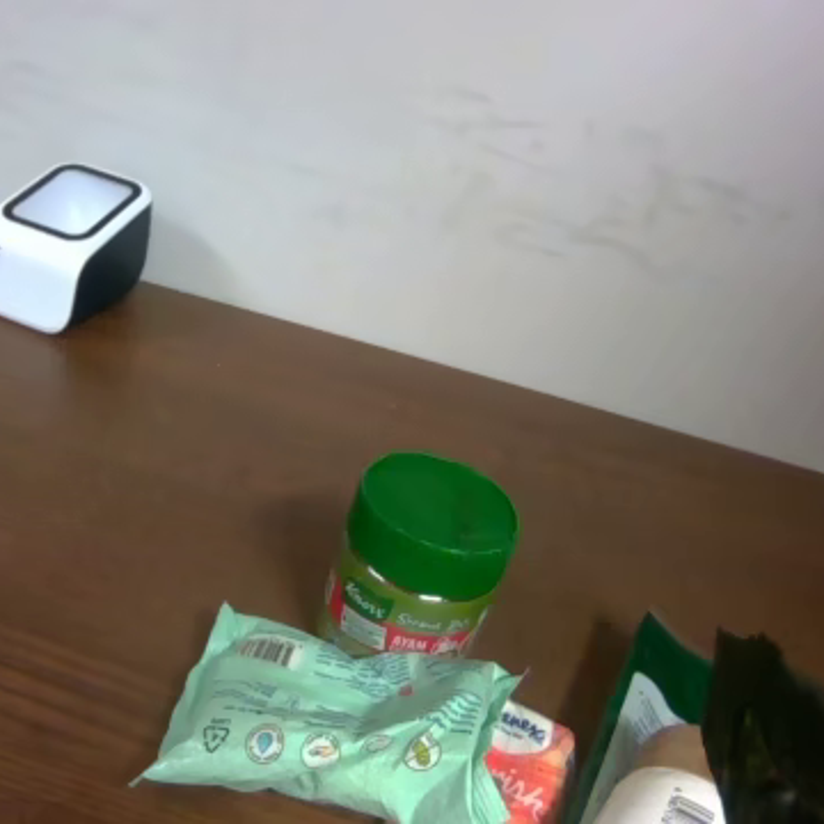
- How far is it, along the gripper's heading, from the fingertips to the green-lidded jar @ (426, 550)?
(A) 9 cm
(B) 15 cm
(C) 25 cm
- B
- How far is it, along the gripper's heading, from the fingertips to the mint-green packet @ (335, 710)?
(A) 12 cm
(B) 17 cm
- A
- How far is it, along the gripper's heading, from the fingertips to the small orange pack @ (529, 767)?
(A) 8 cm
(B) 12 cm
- B
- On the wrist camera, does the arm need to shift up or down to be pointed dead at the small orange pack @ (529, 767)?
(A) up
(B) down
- B
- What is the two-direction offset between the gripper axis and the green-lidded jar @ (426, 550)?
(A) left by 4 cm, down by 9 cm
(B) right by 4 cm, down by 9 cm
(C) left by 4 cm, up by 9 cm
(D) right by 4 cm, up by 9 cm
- B
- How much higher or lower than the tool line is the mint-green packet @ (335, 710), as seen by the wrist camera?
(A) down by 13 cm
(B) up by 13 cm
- A
